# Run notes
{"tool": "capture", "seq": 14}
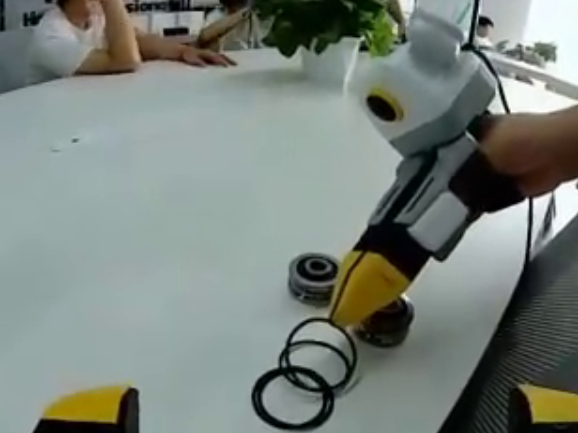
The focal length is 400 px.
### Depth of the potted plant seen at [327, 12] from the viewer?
Maybe 84.0 cm.

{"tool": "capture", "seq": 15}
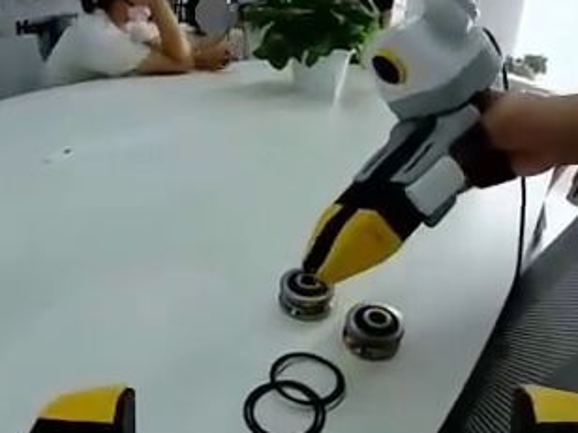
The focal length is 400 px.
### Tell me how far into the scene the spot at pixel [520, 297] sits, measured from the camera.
Maybe 32.1 cm.

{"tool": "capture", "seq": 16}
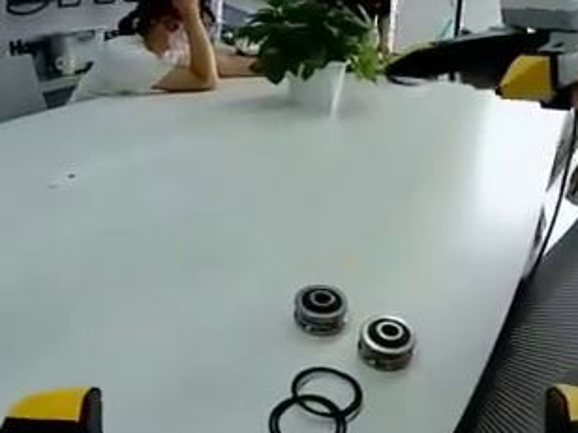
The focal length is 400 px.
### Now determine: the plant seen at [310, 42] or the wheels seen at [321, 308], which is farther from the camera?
I think the plant.

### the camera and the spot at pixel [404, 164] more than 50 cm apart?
yes

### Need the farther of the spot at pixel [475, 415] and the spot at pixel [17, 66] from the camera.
The spot at pixel [17, 66], it's more distant.

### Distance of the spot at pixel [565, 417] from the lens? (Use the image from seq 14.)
About 7.3 cm from the camera.

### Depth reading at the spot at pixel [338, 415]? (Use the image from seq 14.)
That's 20.4 cm.

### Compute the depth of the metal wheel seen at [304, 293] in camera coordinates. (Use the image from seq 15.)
The camera is 28.2 cm from the metal wheel seen at [304, 293].

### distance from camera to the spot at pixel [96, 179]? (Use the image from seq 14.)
That's 43.8 cm.

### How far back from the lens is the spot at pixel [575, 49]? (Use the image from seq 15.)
About 397.2 cm from the camera.

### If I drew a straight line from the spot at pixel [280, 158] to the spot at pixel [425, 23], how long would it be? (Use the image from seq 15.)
Approximately 36.8 cm.

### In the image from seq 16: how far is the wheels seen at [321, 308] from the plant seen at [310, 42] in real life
approx 76.1 cm

